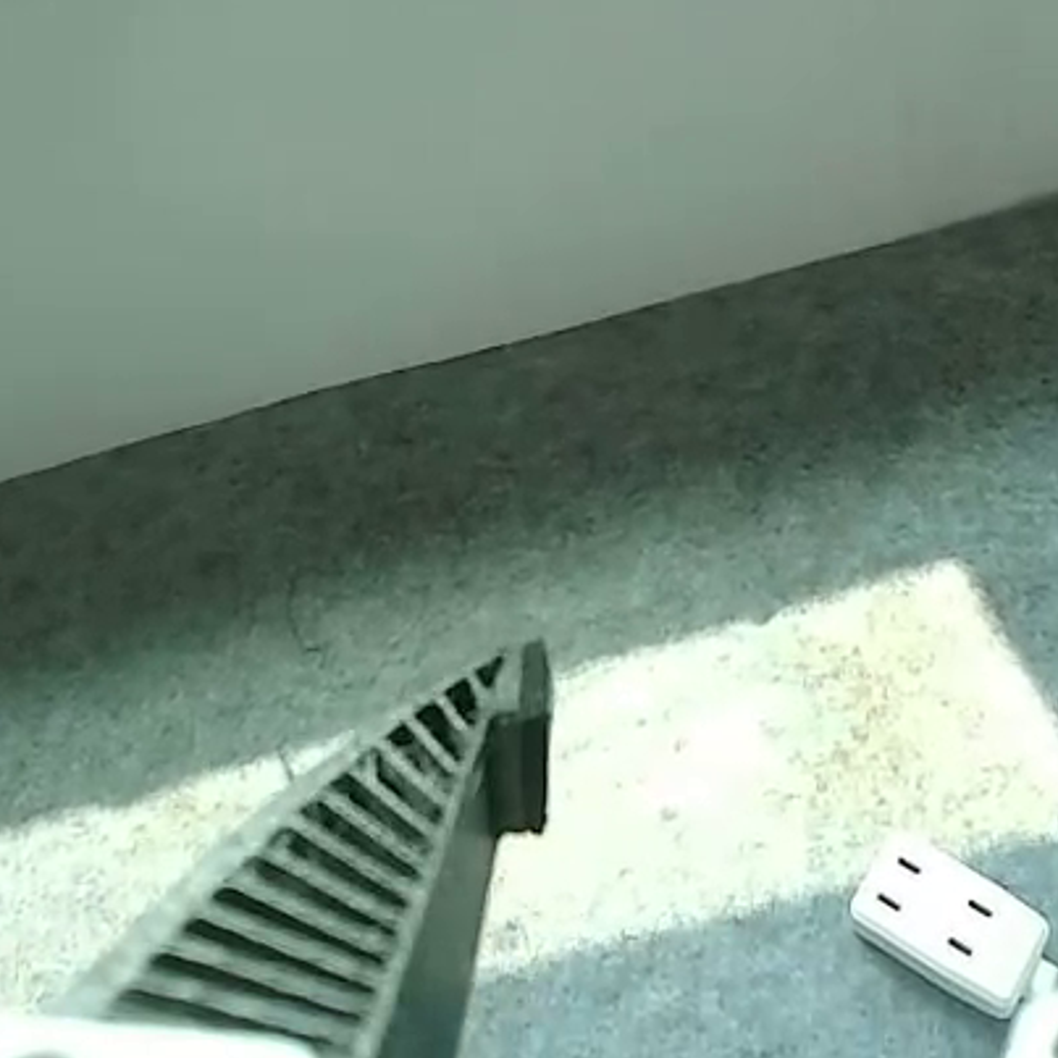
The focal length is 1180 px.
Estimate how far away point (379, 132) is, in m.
0.38
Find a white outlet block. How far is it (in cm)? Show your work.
Pixel: (949, 922)
Edge pixels: (921, 972), (981, 877)
Apparent size = √((981 − 921)² + (972 − 877)²) = 112 px
Actual size ≈ 3.0 cm
Distance = focal length × actual size / apparent size = 1180 × 3.0 / 112 = 31.6 cm
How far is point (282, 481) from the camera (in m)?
0.45
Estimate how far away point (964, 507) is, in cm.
41.1
